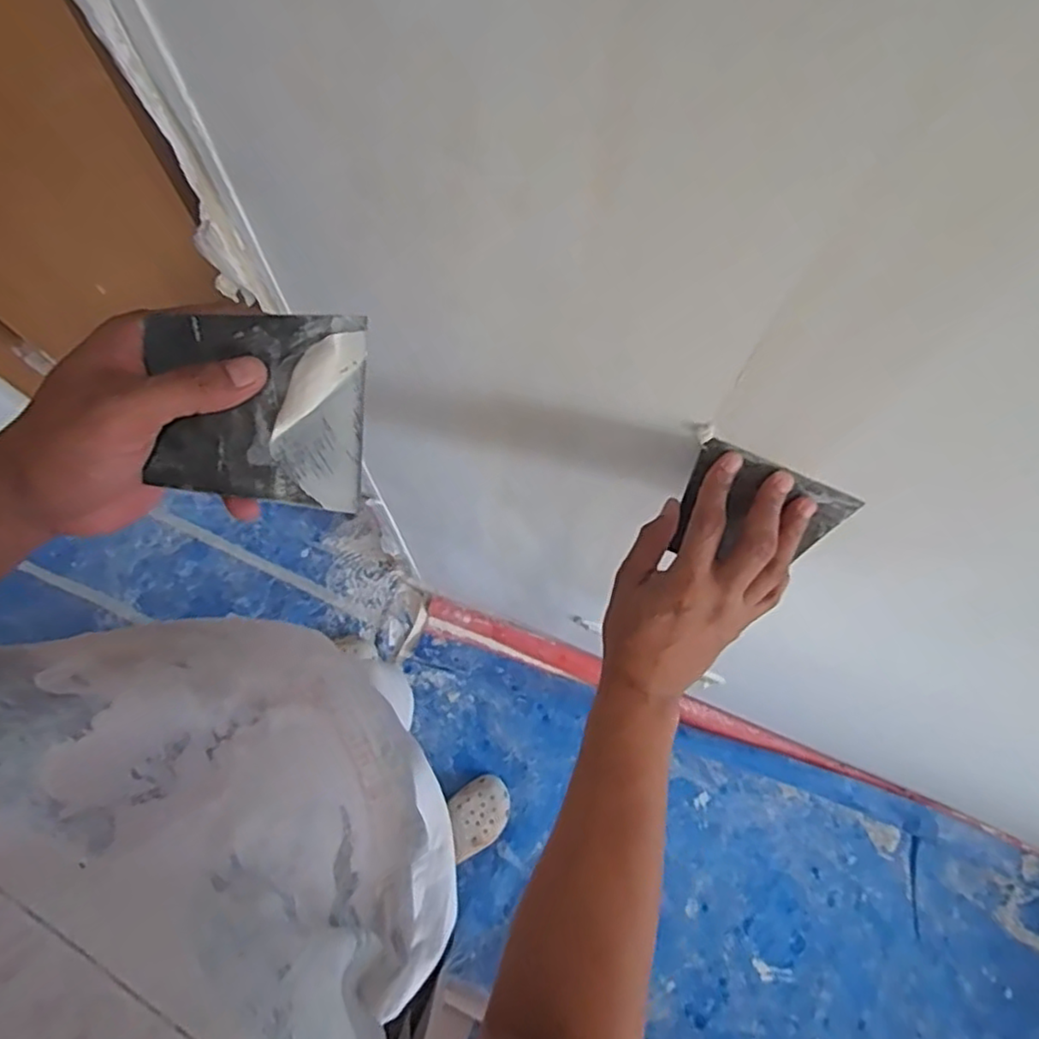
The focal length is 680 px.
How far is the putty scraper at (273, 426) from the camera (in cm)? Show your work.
Edge pixels: (143, 362), (365, 362)
True span ≈ 10.7 cm
Span in pixels = 365 - 143 = 222 px
Distance = focal length * true span / span in pixels = 680 * 10.7 / 222 = 32.8 cm
